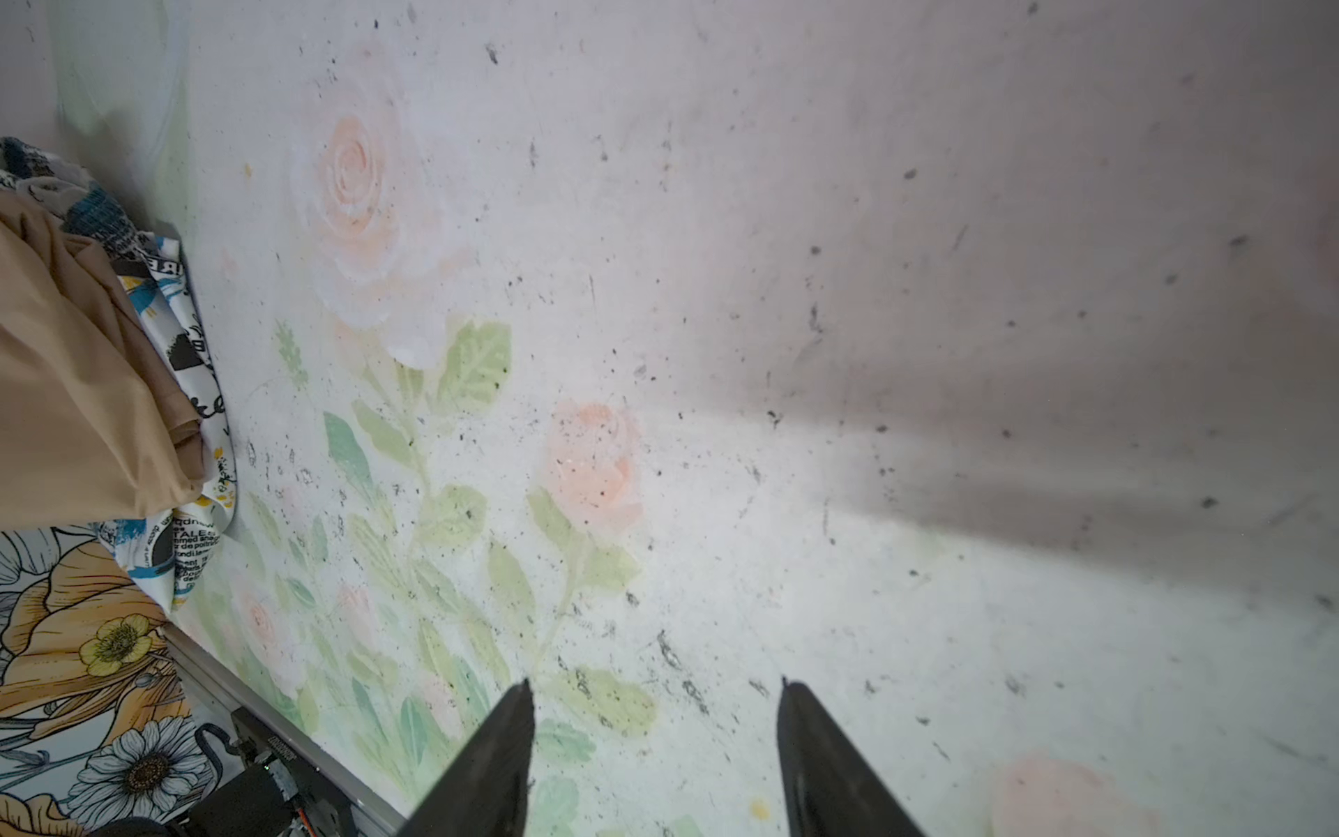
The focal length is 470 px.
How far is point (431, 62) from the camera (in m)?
0.157
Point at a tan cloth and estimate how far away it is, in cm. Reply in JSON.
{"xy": [100, 423], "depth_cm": 27.5}
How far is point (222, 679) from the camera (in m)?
0.500
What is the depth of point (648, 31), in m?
0.120
